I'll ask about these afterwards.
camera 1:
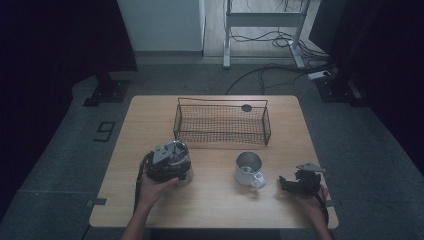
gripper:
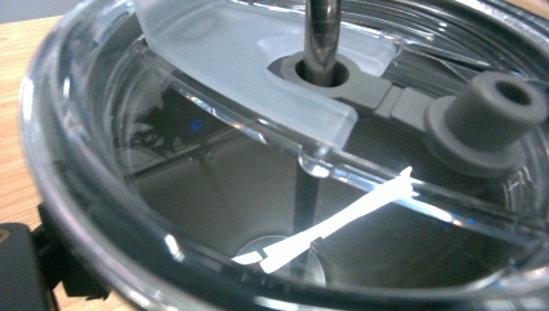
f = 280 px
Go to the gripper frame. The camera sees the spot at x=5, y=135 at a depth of 23.5 cm.
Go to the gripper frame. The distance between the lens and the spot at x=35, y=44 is 32.0 cm.
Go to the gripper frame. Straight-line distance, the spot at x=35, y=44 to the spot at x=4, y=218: 23.2 cm.
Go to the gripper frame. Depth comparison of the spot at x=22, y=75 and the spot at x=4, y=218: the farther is the spot at x=22, y=75.
